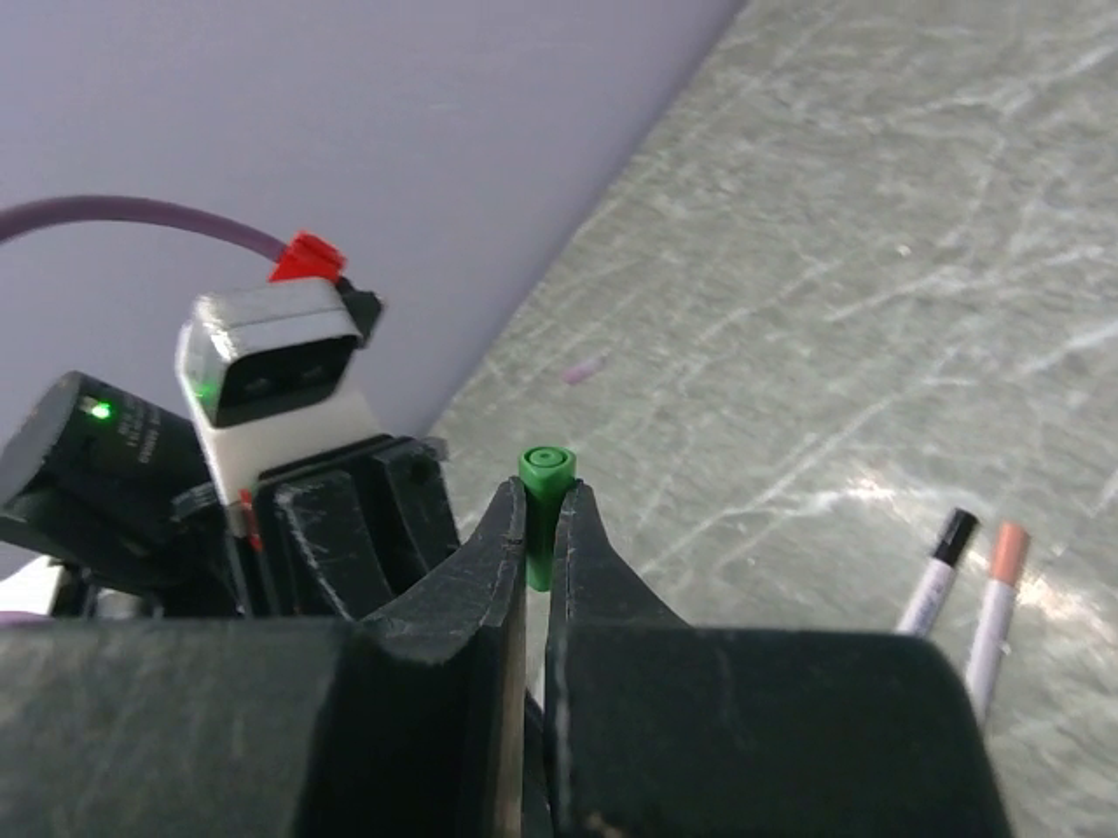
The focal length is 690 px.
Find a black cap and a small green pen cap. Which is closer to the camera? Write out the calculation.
Black cap: at (956, 533), depth ≈ 36.2 cm
Small green pen cap: at (545, 467), depth ≈ 13.9 cm
Depths: 13.9 < 36.2
Closer to the camera: small green pen cap
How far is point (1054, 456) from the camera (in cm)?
35.4
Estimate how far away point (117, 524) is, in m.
0.249
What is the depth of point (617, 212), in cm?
67.4
